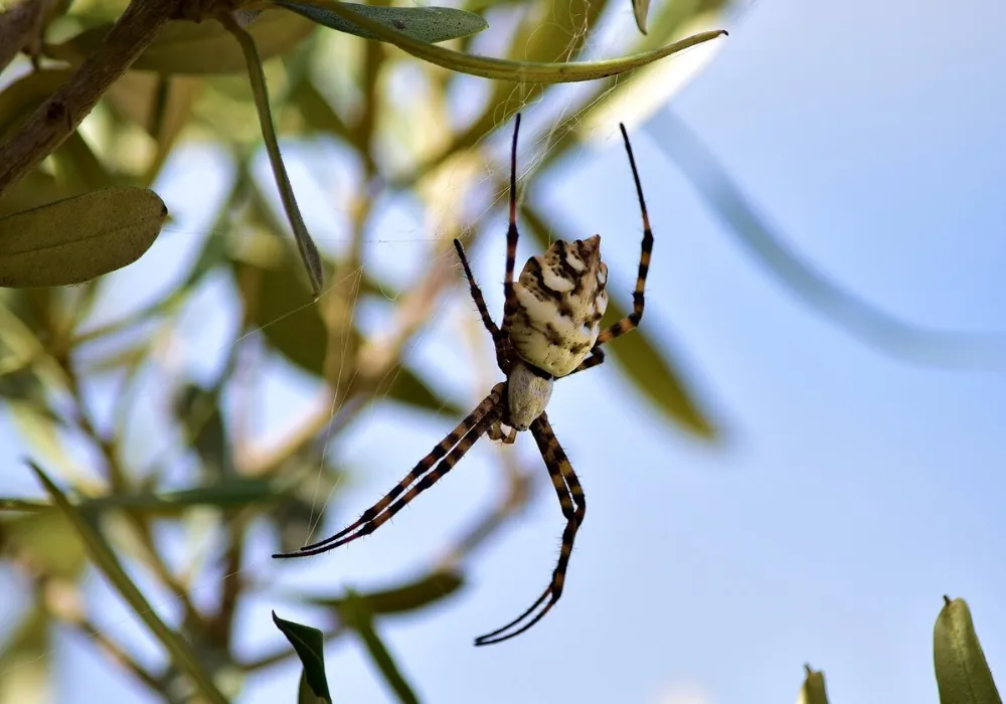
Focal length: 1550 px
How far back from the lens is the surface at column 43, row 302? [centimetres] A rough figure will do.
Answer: about 27cm
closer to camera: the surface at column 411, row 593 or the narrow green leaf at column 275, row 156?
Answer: the narrow green leaf at column 275, row 156
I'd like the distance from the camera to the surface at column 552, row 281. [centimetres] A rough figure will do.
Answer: about 27cm
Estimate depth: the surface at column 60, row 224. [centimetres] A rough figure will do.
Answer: about 19cm
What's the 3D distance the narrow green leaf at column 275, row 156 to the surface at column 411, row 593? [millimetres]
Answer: about 93mm
